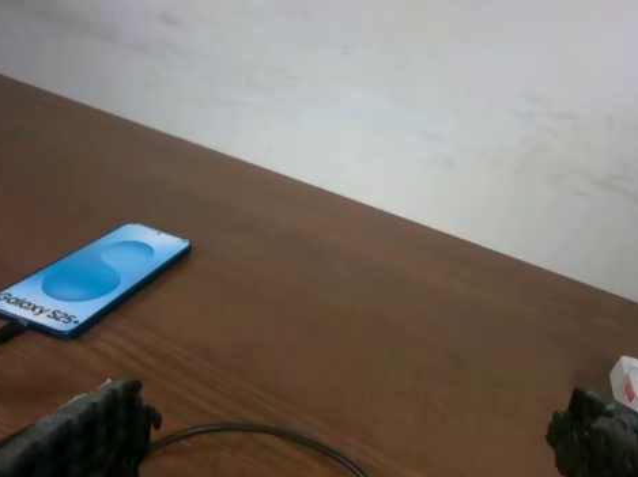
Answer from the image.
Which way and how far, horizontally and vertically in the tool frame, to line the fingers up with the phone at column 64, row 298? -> Shift 22.8 cm to the left and 10.8 cm down.
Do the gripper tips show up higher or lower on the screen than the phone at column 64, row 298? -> The gripper tips are lower in the photo.
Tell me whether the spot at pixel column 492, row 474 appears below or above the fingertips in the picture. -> The spot at pixel column 492, row 474 appears below the fingertips in the picture.
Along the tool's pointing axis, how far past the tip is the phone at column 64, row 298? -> About 21.6 cm along the axis.
